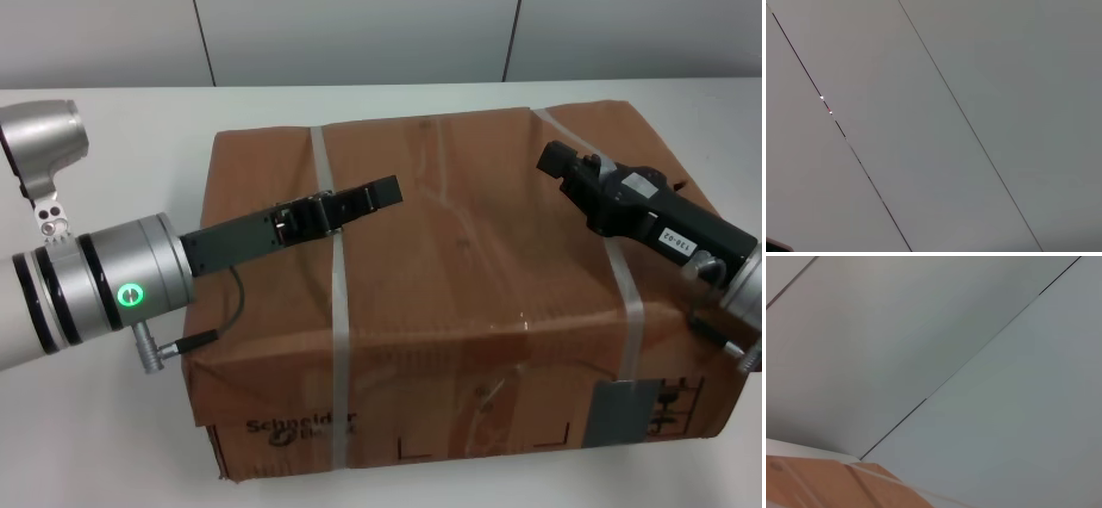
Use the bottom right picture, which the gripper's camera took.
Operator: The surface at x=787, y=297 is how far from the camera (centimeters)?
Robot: 56.0cm
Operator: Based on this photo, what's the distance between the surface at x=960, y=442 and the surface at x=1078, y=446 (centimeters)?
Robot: 21.7cm
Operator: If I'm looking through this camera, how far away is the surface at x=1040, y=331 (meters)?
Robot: 0.751m
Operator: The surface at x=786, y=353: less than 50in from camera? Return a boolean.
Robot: True
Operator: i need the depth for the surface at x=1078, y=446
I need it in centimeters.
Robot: 69.1cm
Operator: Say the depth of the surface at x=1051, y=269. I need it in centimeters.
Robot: 74.5cm
